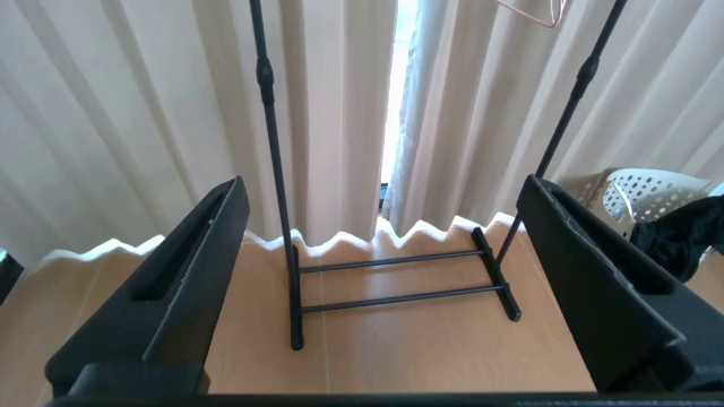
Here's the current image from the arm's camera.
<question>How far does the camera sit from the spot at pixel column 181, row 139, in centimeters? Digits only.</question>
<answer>111.0</answer>
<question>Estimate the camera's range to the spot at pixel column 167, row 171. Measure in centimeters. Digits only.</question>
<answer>122.2</answer>
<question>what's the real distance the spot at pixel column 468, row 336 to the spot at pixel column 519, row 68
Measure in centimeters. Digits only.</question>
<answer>87.2</answer>
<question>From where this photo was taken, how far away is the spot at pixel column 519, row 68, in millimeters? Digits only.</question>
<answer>1096</answer>
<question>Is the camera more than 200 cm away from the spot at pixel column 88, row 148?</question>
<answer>no</answer>
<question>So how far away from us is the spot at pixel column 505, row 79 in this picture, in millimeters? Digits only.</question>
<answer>1131</answer>
